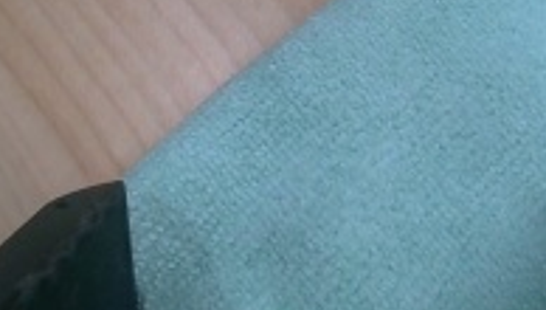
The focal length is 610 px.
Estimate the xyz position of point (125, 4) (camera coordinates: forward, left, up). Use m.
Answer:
(0.133, 0.031, 0.032)

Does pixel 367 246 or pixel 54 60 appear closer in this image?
pixel 367 246

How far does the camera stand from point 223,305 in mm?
92

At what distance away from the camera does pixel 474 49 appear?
0.119 m

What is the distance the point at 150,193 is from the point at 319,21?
0.056 metres

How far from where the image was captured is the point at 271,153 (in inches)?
4.06

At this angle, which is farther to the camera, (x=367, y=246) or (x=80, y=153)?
(x=80, y=153)

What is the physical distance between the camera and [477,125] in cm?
10.9

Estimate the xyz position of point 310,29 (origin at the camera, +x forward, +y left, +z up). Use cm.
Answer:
(13.1, -0.8, 2.7)

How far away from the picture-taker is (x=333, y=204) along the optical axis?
100 millimetres

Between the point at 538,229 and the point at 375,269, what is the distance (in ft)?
0.095

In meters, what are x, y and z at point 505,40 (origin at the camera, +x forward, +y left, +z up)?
(0.121, -0.047, 0.023)

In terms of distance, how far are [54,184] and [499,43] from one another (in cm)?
9.0

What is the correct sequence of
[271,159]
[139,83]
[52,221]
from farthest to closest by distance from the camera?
[139,83]
[271,159]
[52,221]

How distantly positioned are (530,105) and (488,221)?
27mm

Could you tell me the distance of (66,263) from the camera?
0.071 meters

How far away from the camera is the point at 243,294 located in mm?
93

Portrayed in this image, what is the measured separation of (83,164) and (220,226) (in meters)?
0.035

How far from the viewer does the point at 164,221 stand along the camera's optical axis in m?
0.098

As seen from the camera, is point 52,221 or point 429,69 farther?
point 429,69

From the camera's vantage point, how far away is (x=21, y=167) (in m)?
0.116

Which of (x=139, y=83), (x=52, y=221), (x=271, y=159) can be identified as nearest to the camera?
(x=52, y=221)
